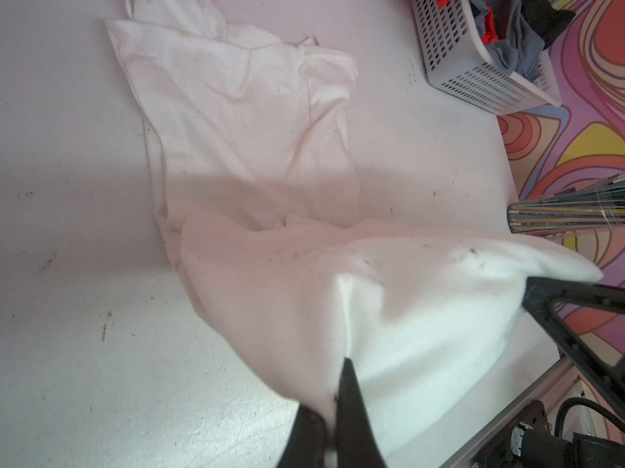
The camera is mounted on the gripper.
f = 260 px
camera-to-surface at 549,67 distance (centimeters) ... 54.6
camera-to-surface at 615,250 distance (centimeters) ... 48.8
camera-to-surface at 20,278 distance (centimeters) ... 16.9
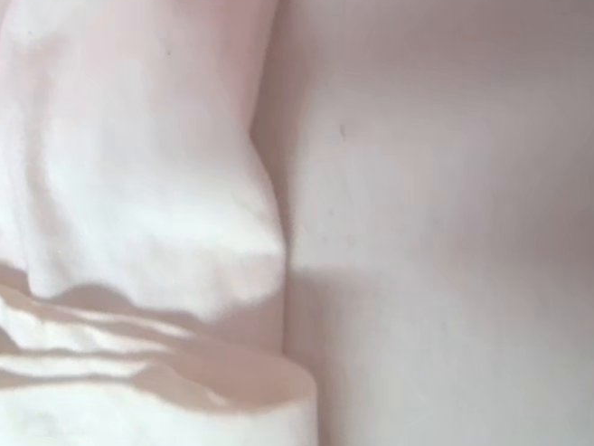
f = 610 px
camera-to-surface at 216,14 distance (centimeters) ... 16.1
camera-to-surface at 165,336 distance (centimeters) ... 16.4
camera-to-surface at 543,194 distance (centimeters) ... 14.2
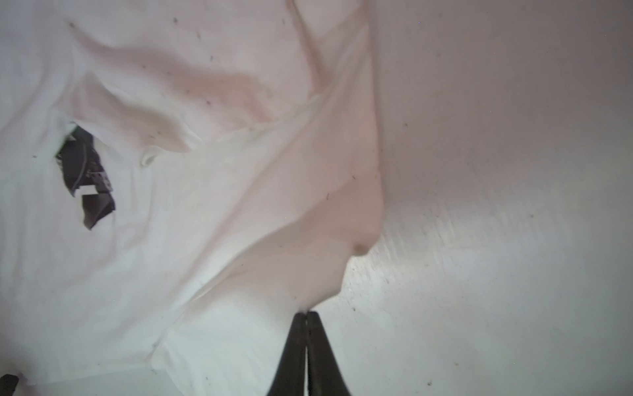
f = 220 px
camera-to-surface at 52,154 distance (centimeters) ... 20.4
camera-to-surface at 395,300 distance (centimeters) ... 14.0
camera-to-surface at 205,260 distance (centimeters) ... 17.6
